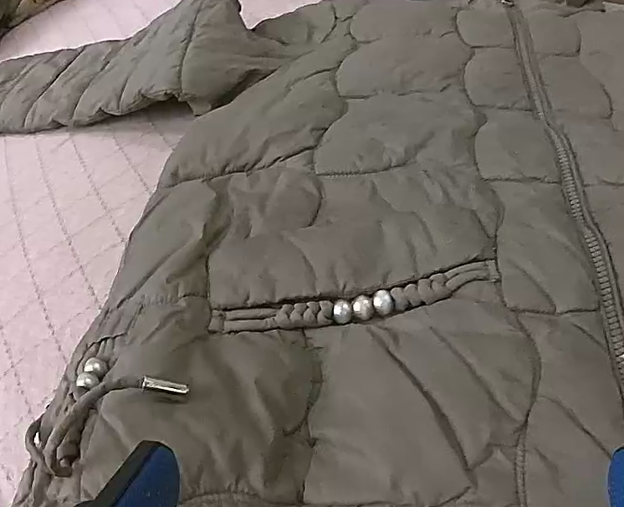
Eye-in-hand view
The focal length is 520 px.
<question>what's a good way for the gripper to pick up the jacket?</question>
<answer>pinch a fold of the padded fabric, don't pull on the decorations</answer>
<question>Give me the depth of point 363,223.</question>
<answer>Approx. 258 millimeters.</answer>
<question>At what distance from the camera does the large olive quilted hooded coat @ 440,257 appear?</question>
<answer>Approx. 238 millimeters.</answer>
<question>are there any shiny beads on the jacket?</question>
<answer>yes, there are silvery beads on its braided trim and side cord.</answer>
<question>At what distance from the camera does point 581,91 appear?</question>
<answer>Approx. 360 millimeters.</answer>
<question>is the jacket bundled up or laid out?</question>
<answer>laid out fairly flat</answer>
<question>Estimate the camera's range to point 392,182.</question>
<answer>Approx. 283 millimeters.</answer>
